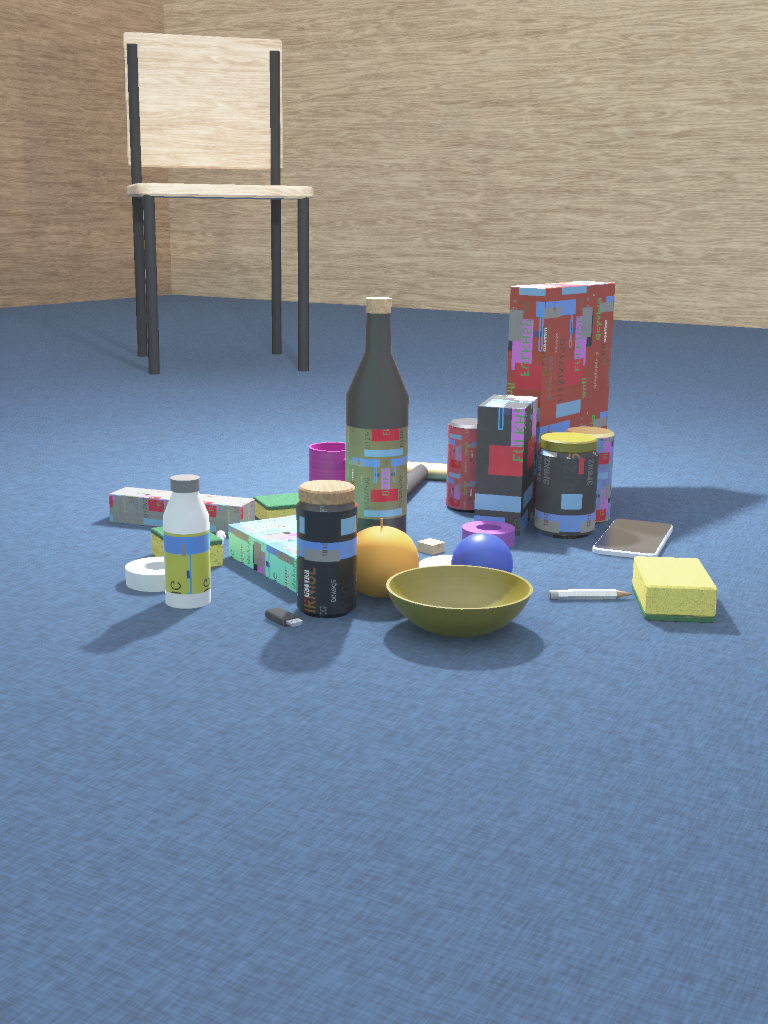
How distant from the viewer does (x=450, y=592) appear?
124.9 cm

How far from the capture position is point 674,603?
1.22 meters

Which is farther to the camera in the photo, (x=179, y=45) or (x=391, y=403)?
(x=179, y=45)

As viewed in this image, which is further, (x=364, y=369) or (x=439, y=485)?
(x=439, y=485)

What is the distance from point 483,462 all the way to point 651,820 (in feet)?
2.51

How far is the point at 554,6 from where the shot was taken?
461.1 cm

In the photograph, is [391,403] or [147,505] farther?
[147,505]

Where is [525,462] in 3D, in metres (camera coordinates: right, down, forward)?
(0.181, -0.063, 1.539)

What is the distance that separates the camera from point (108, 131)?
529.4cm

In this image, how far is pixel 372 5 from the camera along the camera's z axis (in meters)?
4.98

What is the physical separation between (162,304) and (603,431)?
12.763 feet

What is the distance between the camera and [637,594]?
128.1 centimetres

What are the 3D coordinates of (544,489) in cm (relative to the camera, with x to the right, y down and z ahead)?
(20.3, -2.9, 152.3)

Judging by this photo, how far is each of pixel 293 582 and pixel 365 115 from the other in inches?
165.02

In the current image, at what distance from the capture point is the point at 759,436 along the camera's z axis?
226.2 centimetres

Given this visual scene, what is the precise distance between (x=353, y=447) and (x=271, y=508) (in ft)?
0.59

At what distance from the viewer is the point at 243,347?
11.842 feet

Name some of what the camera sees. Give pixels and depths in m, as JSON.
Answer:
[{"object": "bottle", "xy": [186, 545], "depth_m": 1.225}, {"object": "plug", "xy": [283, 617], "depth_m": 1.192}]
